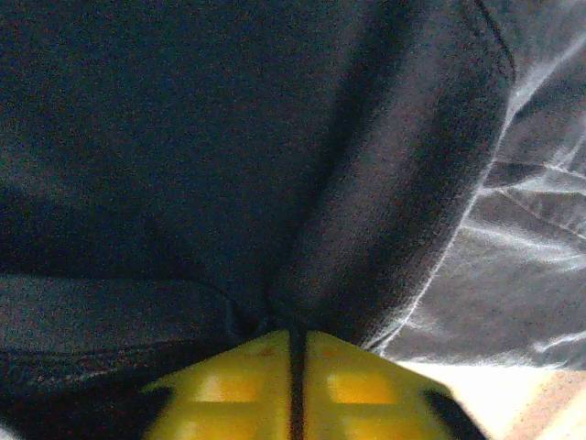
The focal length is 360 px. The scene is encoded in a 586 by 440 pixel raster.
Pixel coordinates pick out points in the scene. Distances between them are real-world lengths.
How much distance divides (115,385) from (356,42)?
0.115 m

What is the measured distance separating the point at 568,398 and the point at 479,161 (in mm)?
379

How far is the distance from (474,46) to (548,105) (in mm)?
53

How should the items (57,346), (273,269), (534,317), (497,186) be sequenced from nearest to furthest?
(57,346)
(273,269)
(497,186)
(534,317)

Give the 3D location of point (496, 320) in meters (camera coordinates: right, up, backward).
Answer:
(0.117, -0.058, -0.203)

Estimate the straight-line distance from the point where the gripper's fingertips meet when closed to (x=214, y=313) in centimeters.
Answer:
3.0

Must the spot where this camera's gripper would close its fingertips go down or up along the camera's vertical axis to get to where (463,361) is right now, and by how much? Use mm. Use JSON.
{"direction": "down", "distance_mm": 49}

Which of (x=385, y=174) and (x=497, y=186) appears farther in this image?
(x=497, y=186)

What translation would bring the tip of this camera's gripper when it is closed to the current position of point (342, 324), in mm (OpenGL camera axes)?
(14, 2, -17)

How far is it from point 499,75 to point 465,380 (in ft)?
0.729

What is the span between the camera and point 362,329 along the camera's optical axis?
4.32 inches

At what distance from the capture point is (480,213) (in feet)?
0.473

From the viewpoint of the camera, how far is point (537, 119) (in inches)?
5.20

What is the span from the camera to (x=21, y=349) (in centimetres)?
8.8

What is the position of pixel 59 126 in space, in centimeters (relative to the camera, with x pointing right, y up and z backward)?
(-5.6, 2.2, -8.5)

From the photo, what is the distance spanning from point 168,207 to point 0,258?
4.2 cm

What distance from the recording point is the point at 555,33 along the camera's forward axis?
0.372 ft

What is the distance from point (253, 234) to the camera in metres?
0.109

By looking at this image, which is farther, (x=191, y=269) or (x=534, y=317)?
(x=534, y=317)

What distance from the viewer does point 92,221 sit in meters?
0.095

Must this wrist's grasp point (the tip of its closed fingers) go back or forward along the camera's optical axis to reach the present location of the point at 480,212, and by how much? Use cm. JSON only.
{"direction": "forward", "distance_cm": 5.1}

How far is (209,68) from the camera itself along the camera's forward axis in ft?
0.292

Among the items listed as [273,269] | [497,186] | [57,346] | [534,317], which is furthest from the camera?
[534,317]

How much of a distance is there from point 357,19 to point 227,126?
45 mm

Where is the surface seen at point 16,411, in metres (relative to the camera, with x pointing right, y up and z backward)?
(-0.071, -0.049, -0.090)

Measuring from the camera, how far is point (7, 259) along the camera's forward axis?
89mm

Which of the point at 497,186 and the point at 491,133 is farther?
the point at 497,186
